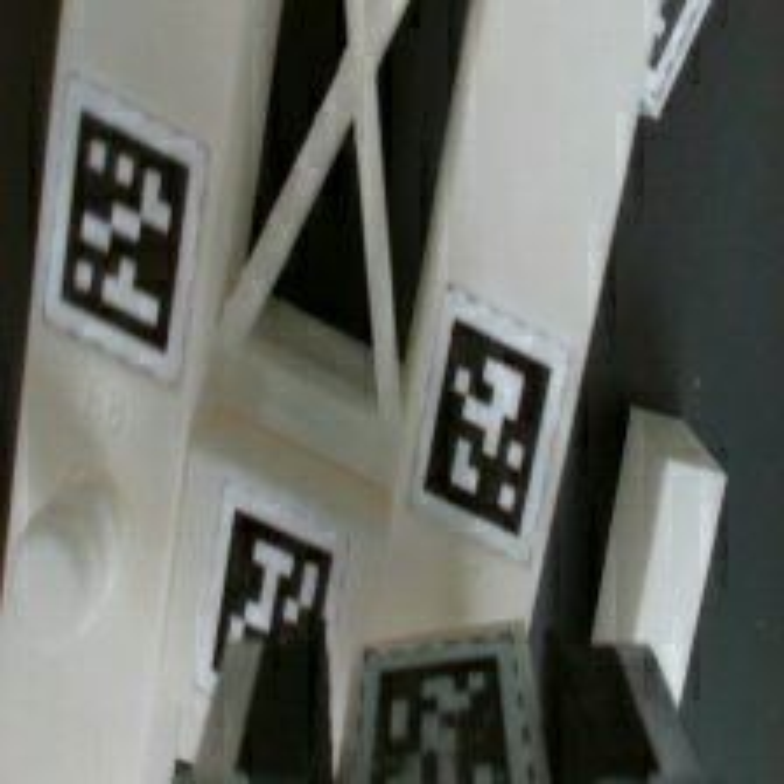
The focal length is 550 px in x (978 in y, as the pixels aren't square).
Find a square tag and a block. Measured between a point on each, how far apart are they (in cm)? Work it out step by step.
Square tag: pixel (127, 201), depth ≈ 13.3 cm
Block: pixel (670, 491), depth ≈ 18.2 cm
Gap in the image plane ≈ 16.0 cm
Depth gap = 18.2 − 13.3 = 4.9 cm
Straight-line distance = √(gap in the image plane² + depth gap²) = √(16.0² + 4.9²) = 16.7 cm
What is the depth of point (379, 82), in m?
0.186
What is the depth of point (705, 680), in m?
0.229
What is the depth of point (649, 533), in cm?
18.6
